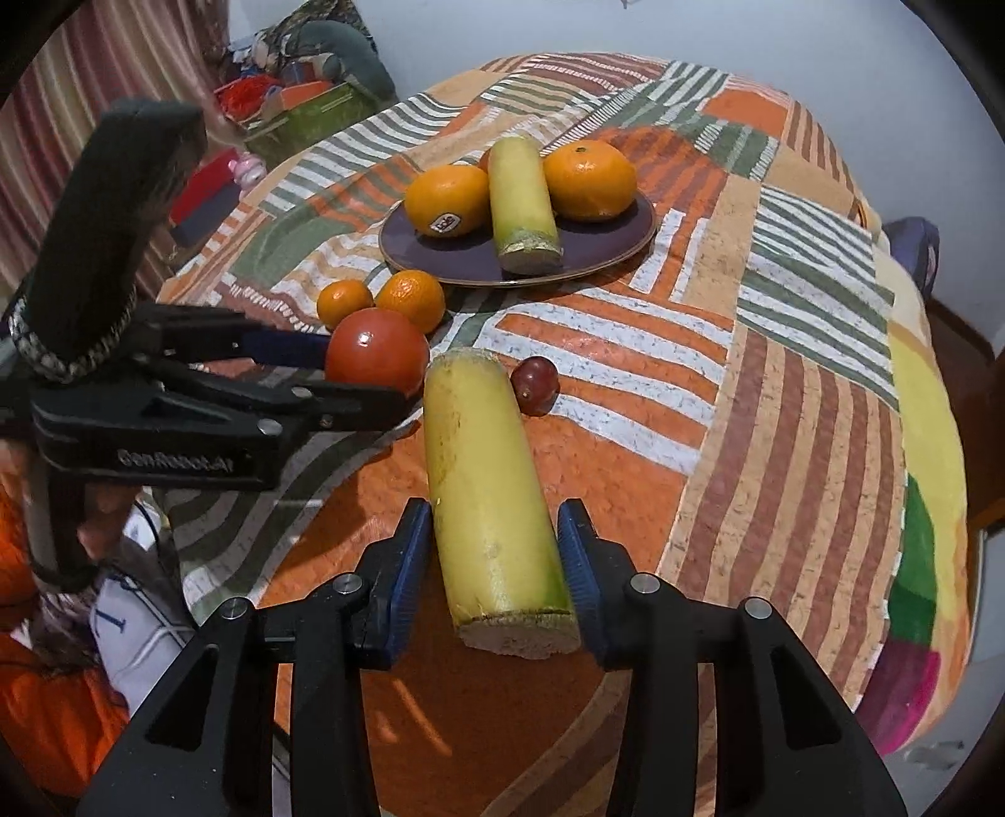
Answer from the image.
the yellow-green cylinder fruit @ (507, 594) width, estimated (cm) ... 3.2
deeper object, the green box @ (336, 109) vs the yellow-green cylinder fruit @ (507, 594) ... green box
farther from camera (the tomato @ (375, 347) vs the dark purple plate @ (591, 247)) ... dark purple plate
3D dist the dark purple plate @ (591, 247) to the yellow-green cylinder fruit @ (507, 594) (cm) ... 20.0
